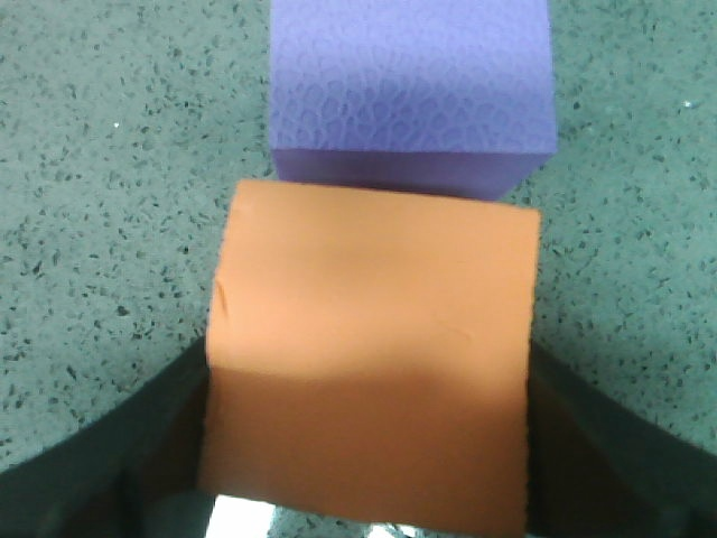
Prompt: How much distance separates the camera from pixel (x=622, y=279)?
A. 0.351 m B. 0.716 m C. 1.458 m D. 0.172 m
Response: D

Prompt: How much distance separates the camera from pixel (x=475, y=371)?
A. 0.098 m B. 0.066 m
Response: A

Prompt: How much distance separates the camera from pixel (x=145, y=365)?
A. 0.019 m B. 0.160 m C. 0.079 m D. 0.039 m
Response: B

Prompt: How much distance separates the camera from pixel (x=235, y=380)?
A. 0.057 m B. 0.098 m
Response: B

Prompt: How much distance separates the camera from pixel (x=76, y=280)?
A. 0.329 m B. 0.040 m C. 0.163 m D. 0.081 m
Response: C

